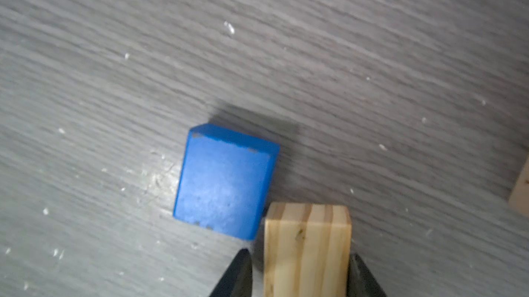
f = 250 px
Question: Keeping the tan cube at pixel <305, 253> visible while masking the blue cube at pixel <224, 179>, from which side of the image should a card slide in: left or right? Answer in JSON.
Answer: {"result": "left"}

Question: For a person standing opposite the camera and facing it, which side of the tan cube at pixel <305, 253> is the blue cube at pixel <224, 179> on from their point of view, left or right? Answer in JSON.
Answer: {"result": "right"}

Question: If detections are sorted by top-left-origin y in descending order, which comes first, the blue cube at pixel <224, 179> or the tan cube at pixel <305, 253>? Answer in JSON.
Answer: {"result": "the tan cube"}

